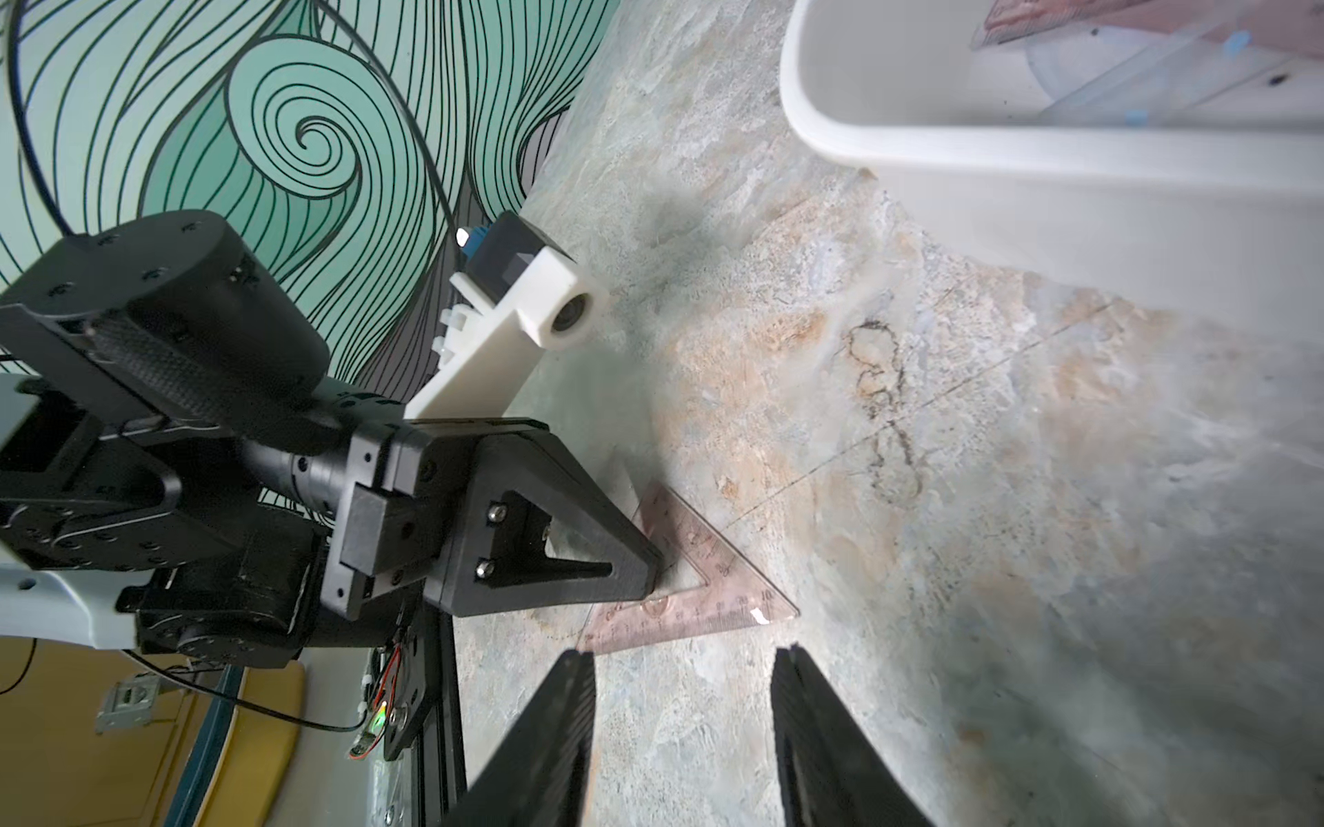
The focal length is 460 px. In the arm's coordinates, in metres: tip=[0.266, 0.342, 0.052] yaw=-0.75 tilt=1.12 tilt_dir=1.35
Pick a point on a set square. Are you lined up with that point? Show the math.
Set square: at (705, 597)
Going straight down, the gripper lands at: (812, 664)
Gap right in the picture ≈ -0.039 m
Gap up in the picture ≈ 0.017 m
Picture right, in the arm's axes = (cos(yaw), sin(yaw)) = (cos(-0.75), sin(-0.75)) = (0.732, -0.682)
Picture up, in the arm's axes = (-sin(yaw), cos(yaw)) = (0.682, 0.732)
Move = gap right · picture right + gap up · picture up = -0.039 · (0.732, -0.682) + 0.017 · (0.682, 0.732) = (-0.017, 0.039) m
Goal = tip + move = (0.266, 0.342) + (-0.017, 0.039) = (0.249, 0.381) m
Length of the move = √((-0.017)² + 0.039²) = 0.043 m
Lined up (within 0.02 m)? 0.043 ≥ 0.02, so no
